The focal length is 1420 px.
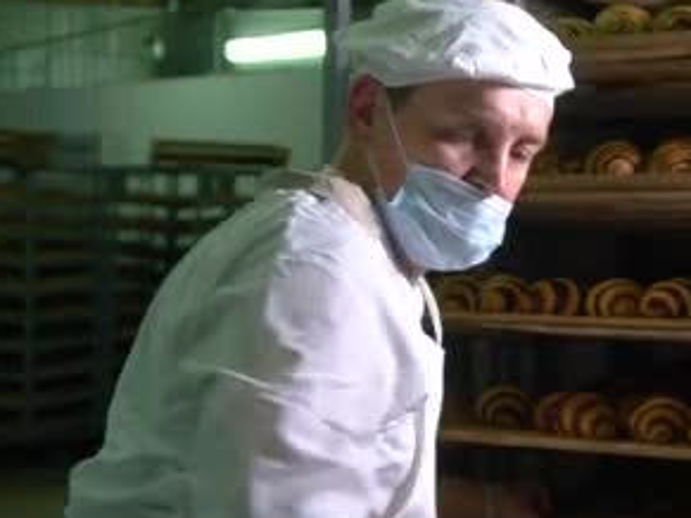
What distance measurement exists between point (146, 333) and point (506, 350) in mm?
1458

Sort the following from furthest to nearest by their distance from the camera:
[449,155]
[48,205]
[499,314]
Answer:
[48,205], [499,314], [449,155]

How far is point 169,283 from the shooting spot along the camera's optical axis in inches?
62.2

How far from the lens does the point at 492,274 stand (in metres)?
2.79

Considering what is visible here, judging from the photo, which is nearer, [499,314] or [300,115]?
[499,314]

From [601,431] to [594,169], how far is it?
1.57 feet

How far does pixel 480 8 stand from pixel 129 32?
35.6ft

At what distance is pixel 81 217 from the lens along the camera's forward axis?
27.8 feet

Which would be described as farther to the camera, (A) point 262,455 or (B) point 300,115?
(B) point 300,115

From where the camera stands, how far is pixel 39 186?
333 inches

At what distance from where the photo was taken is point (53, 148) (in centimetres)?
939

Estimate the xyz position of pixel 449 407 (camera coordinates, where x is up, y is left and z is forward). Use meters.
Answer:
(-0.30, -0.21, 2.83)

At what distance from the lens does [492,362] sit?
292 cm

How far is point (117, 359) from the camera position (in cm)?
897

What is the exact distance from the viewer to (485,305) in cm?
265

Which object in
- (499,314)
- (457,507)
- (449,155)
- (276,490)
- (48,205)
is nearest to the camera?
(276,490)

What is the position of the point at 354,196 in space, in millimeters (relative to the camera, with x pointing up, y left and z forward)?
(70, -11, 1580)

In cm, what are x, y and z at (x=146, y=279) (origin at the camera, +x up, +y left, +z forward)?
(-13, 125, 912)

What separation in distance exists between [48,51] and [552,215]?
10027mm

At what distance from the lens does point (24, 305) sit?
8.25 meters

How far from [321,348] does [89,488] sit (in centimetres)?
42

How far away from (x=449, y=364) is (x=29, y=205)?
5700mm

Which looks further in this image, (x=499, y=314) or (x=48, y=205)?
(x=48, y=205)
